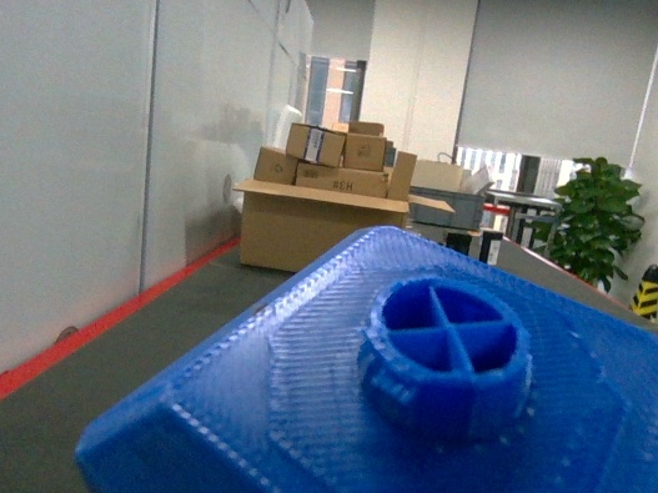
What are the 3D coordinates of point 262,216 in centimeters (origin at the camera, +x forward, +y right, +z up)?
(145.0, -19.0, 8.5)

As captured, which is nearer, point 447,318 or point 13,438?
point 447,318

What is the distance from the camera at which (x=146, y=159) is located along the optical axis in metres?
1.095

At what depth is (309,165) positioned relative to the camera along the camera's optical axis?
1.447 metres

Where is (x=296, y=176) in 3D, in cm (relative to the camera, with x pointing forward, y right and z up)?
(146.7, -9.4, 20.1)

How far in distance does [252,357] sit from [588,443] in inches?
1.94

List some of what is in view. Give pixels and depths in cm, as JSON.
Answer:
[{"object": "white wall", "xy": [43, 140], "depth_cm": 75.5}]

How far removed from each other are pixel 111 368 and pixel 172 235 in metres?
0.582

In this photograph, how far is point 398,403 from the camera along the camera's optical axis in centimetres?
6.5

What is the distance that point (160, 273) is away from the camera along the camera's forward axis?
1.247 meters

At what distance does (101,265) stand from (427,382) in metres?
1.010

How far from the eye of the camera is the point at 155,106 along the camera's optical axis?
110.4 centimetres

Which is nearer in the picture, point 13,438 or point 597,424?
point 597,424

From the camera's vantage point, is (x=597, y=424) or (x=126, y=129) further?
(x=126, y=129)

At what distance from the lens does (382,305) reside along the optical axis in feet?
0.266

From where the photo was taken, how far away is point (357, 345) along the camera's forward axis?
0.078 meters

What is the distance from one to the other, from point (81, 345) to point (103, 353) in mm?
59

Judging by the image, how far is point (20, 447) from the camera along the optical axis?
0.558m
